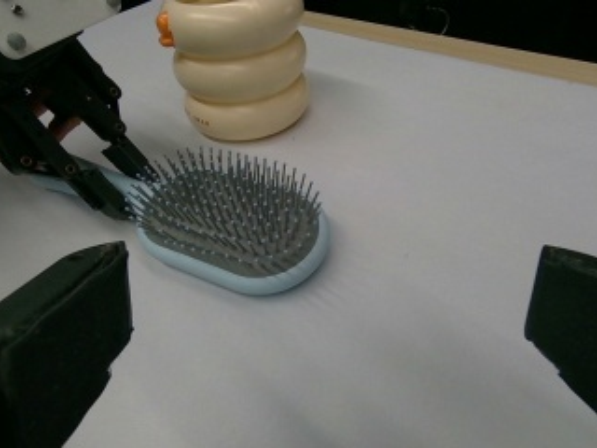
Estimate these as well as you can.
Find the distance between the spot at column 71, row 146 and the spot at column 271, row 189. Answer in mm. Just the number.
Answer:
214
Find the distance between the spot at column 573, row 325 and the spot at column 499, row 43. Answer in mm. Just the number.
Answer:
1628
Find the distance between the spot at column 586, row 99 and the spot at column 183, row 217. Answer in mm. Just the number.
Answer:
318
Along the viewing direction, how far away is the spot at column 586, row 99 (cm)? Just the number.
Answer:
32
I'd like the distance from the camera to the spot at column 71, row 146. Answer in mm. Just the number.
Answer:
340
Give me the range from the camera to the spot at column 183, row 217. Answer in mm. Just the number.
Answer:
224
